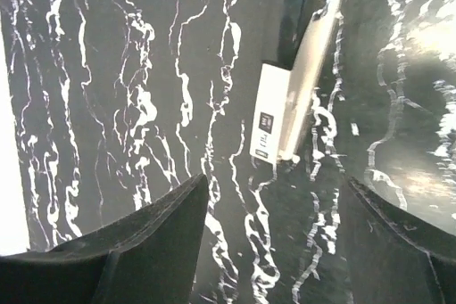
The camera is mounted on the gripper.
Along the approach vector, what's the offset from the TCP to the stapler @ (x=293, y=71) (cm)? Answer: 12.0 centimeters ahead.
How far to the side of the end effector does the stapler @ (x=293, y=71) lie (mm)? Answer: Probably 14 millimeters to the right.
